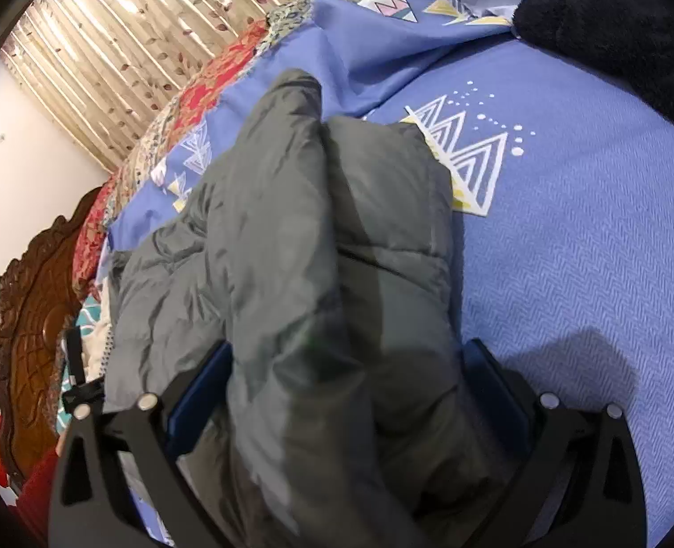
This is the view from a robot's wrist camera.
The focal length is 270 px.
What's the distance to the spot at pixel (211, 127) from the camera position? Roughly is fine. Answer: Close to 36 centimeters.
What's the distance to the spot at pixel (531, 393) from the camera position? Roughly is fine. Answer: Close to 6 centimeters.
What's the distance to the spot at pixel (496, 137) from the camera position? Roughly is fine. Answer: Close to 14 centimeters.
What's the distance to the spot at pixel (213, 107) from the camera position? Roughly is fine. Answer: Close to 36 centimeters.
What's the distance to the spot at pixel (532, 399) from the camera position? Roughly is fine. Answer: Close to 6 centimeters.
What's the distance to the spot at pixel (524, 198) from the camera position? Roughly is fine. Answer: Close to 11 centimeters.
